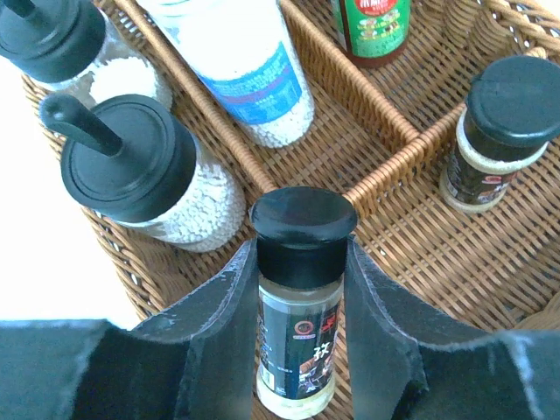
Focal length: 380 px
(1) is the black cap at (303, 236) closer than 20 cm to the camera
Solution: Yes
(2) i need the depth for the silver-lidded blue-label jar at (240, 71)
Use centimeters.
Solution: 20.1
(3) Which is farther out, pixel (73, 305) or pixel (314, 386)?
Solution: pixel (73, 305)
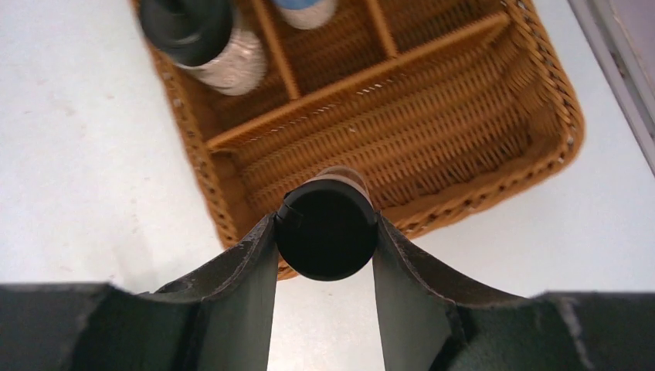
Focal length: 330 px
(4) is the gripped jar at (327, 229) closer than 25 cm to the camera
Solution: Yes
(5) i need the depth for pixel (327, 19)
Use centimeters.
Solution: 31.5
(6) Which is farther out, pixel (367, 59) or pixel (603, 326)?
Solution: pixel (367, 59)
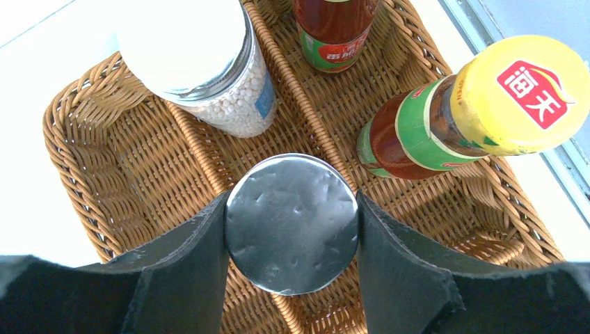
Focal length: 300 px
(7) is pixel (260, 256) closer than 6 cm to the camera
Solution: No
(8) i need the depth for the blue-label jar at (292, 229)
Use centimeters.
Solution: 12.2
(9) Which is farther out, the wicker tray at (97, 160) or pixel (489, 13)?
Solution: pixel (489, 13)
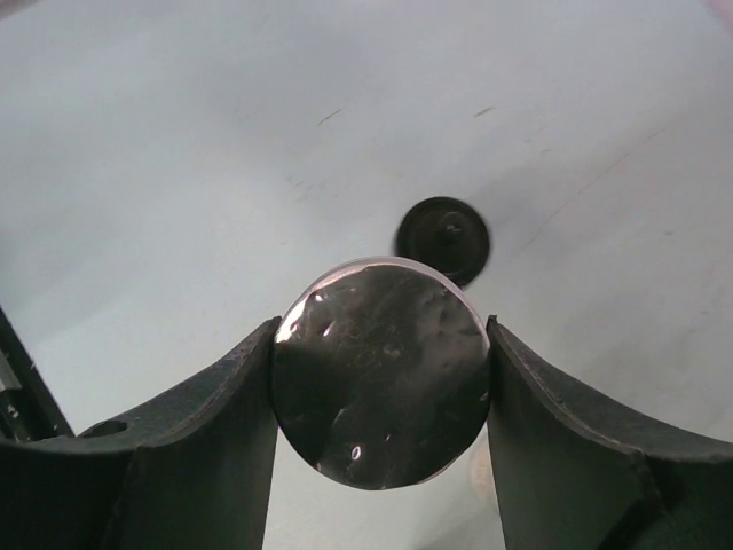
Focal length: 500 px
(10) is the silver-lidded blue-label jar at (381, 372) closer than 20 cm to the camera
Solution: Yes
(11) i need the depth for pixel (672, 297)
Use centimeters.
Solution: 41.7
